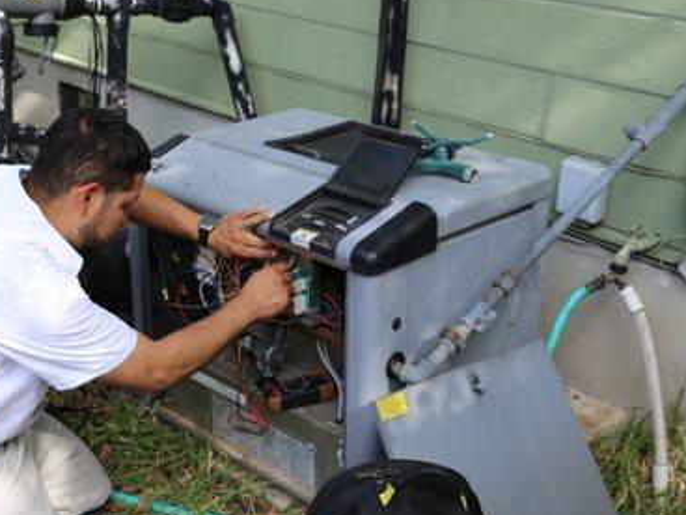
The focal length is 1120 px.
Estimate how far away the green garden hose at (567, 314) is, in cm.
329.9
